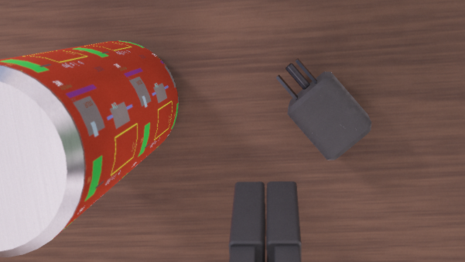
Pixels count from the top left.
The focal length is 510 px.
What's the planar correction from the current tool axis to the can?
The move is 6.4 centimetres to the left and 2.3 centimetres up.
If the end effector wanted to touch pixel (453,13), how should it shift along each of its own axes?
9.6 centimetres to the right, 2.7 centimetres up and 11.7 centimetres forward in the hand's frame.
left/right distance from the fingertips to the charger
Just about 2.8 centimetres to the right.
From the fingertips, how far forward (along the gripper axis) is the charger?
Approximately 8.0 centimetres.
